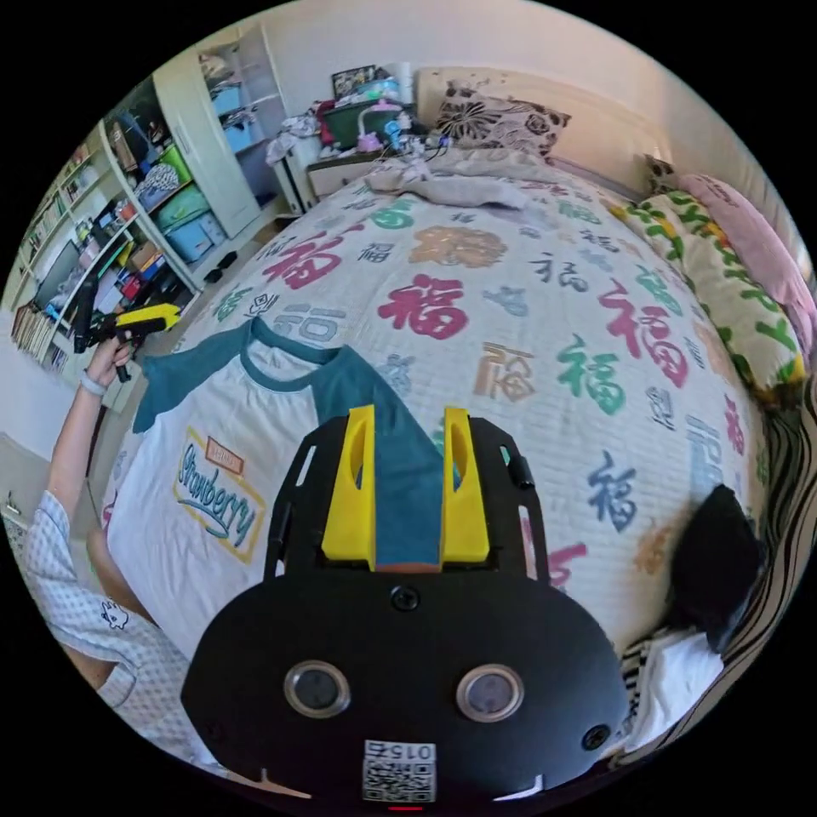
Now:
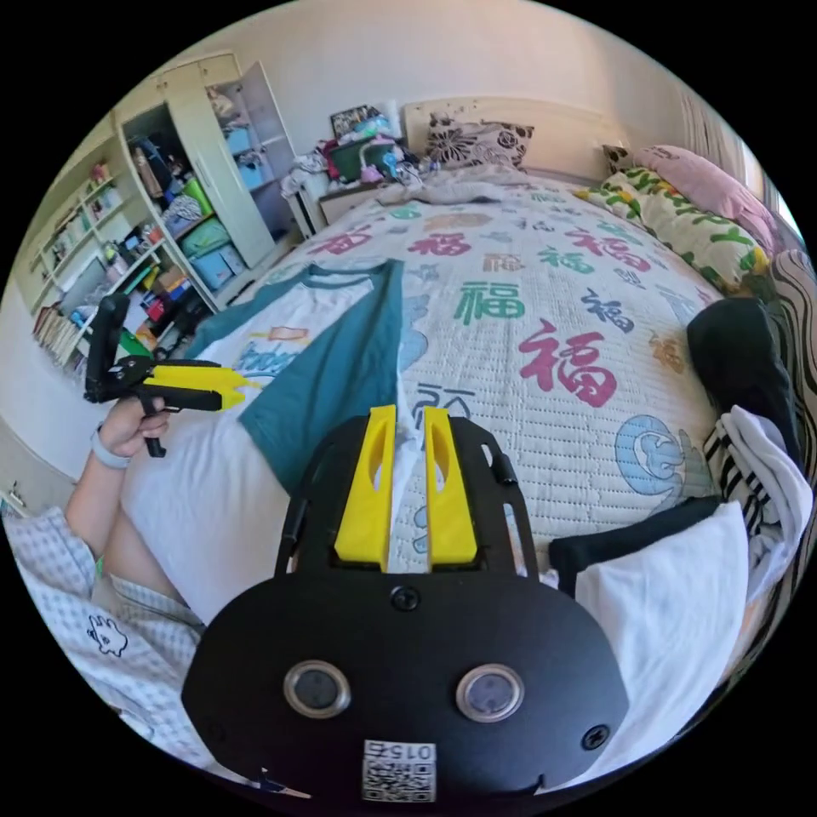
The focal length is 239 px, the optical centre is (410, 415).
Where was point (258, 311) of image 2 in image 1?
[199, 382]
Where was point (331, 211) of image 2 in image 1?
[320, 182]
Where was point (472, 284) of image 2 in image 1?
hidden
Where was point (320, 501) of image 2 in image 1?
on the gripper
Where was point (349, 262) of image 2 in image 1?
[302, 317]
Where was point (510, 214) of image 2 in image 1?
[530, 243]
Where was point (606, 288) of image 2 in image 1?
[627, 437]
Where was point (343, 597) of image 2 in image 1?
on the gripper
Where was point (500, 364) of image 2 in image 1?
hidden
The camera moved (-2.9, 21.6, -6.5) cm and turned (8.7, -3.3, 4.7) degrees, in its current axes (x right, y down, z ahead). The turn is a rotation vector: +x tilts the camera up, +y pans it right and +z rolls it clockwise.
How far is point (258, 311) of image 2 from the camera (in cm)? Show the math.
Match in image 1: (199, 382)
Lens distortion: too large to triangulate
Depth ≈ 37.4 cm
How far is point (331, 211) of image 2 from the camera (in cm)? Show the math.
Match in image 1: (320, 182)
Lens distortion: too large to triangulate
Depth ≈ 113.5 cm
